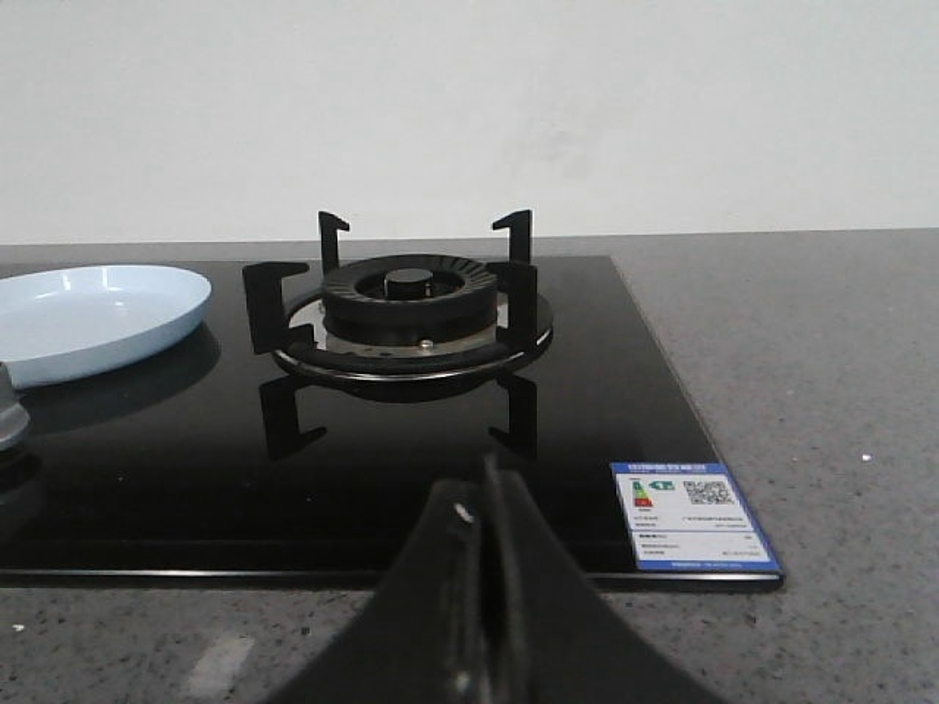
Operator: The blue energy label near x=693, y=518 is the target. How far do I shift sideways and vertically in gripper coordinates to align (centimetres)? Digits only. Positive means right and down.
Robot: +8.0, +8.7
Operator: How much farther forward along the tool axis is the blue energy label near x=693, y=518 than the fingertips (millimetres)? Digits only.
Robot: 130
